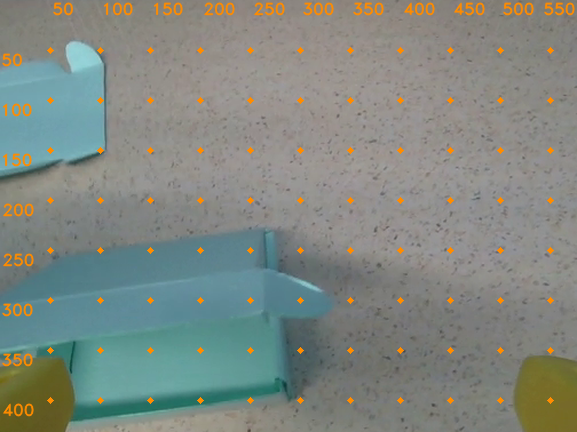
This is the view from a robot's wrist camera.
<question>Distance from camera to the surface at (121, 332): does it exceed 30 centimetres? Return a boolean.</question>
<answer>false</answer>
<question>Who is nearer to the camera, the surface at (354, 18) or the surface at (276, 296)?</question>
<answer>the surface at (276, 296)</answer>
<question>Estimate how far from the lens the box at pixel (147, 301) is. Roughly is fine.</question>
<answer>19 centimetres</answer>
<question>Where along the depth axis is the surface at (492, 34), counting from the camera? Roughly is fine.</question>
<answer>49 centimetres</answer>
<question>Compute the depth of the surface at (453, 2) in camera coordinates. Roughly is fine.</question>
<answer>53 centimetres</answer>
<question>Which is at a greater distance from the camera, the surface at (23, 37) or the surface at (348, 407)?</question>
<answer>the surface at (23, 37)</answer>
